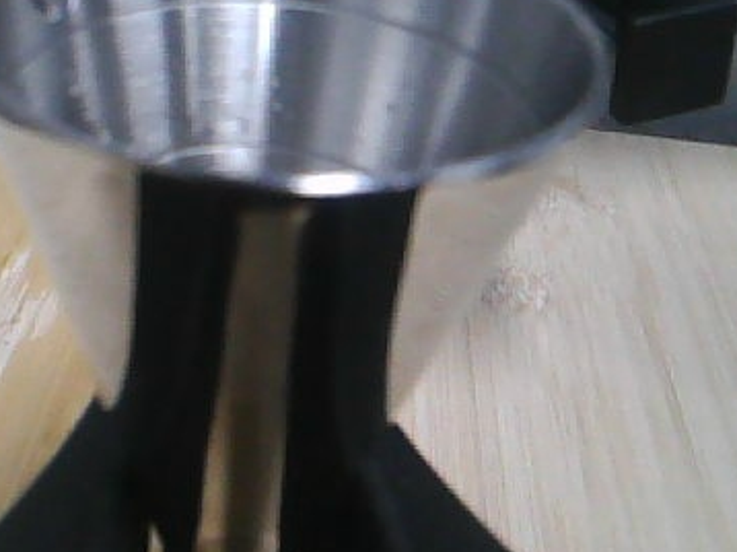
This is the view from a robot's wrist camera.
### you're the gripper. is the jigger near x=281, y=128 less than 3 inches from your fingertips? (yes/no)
yes

